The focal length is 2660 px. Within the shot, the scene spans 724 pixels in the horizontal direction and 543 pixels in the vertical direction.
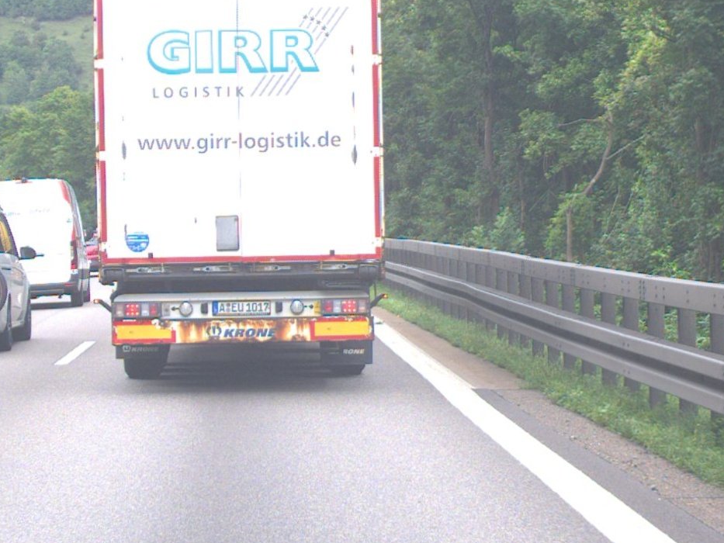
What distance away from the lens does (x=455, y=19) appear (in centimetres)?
7082

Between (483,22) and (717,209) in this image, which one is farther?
(483,22)

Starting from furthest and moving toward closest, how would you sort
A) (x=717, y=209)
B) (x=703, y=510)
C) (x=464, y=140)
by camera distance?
(x=464, y=140), (x=717, y=209), (x=703, y=510)

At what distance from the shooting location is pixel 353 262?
2289cm

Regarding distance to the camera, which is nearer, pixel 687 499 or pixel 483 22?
pixel 687 499

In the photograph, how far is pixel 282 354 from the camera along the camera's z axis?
2469 cm

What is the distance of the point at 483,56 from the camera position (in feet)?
232

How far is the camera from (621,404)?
2136cm

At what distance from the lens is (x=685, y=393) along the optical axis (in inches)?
696

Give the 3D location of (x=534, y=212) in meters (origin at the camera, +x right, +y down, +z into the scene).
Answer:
(3.86, -1.33, 59.83)

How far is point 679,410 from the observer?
66.0ft

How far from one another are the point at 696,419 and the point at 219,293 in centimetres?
865

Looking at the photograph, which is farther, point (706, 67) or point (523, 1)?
point (523, 1)

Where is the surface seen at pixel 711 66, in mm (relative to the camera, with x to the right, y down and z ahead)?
(6269, -3651, 47814)

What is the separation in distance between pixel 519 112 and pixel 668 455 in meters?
52.0

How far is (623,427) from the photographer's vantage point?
66.4ft

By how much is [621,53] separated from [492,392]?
35.9 m

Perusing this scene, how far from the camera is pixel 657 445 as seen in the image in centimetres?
1879

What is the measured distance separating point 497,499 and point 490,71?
61686 mm

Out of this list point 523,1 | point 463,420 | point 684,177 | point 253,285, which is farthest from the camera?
point 523,1

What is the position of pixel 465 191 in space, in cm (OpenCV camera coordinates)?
(306, -237, 7921)

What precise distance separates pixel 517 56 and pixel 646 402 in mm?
48779

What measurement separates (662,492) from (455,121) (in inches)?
2437
